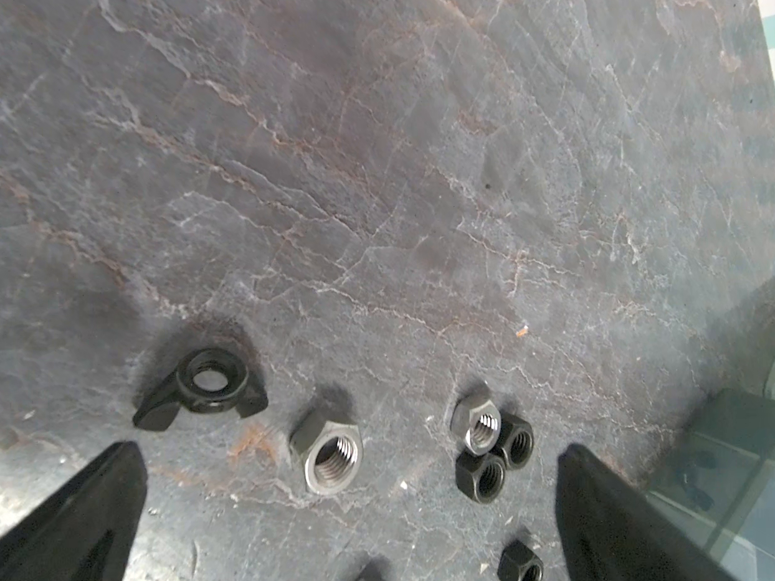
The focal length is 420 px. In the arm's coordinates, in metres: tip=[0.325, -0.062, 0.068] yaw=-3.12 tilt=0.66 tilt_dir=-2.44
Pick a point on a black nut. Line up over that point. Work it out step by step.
Black nut: pixel (480, 473)
Where the gripper would land: (265, 388)
Gap right in the image ≈ 0.097 m
Gap up in the image ≈ -0.056 m
Image right, in the arm's axes = (cos(yaw), sin(yaw)) = (cos(-3.12), sin(-3.12)) = (-1.000, -0.022)
Image up, in the arm's axes = (-sin(yaw), cos(yaw)) = (0.022, -1.000)
Move = gap right · image right + gap up · image up = 0.097 · (-1.000, -0.022) + (-0.056) · (0.022, -1.000) = (-0.098, 0.054) m
New position = tip + move = (0.325, -0.062) + (-0.098, 0.054) = (0.227, -0.008) m
Distance to move = √((-0.098)² + 0.054²) = 0.112 m
Lined up before moving (within 0.02 m)? 0.112 ≥ 0.02, so no
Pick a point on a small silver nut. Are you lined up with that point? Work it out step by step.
Small silver nut: pixel (326, 439)
Where the gripper would land: (265, 388)
Gap right in the image ≈ 0.020 m
Gap up in the image ≈ -0.019 m
Image right, in the arm's axes = (cos(yaw), sin(yaw)) = (cos(-3.12), sin(-3.12)) = (-1.000, -0.022)
Image up, in the arm's axes = (-sin(yaw), cos(yaw)) = (0.022, -1.000)
Move = gap right · image right + gap up · image up = 0.020 · (-1.000, -0.022) + (-0.019) · (0.022, -1.000) = (-0.020, 0.019) m
New position = tip + move = (0.325, -0.062) + (-0.020, 0.019) = (0.305, -0.043) m
Distance to move = √((-0.020)² + 0.019²) = 0.028 m
Lined up (within 0.02 m)? 0.028 ≥ 0.02, so no
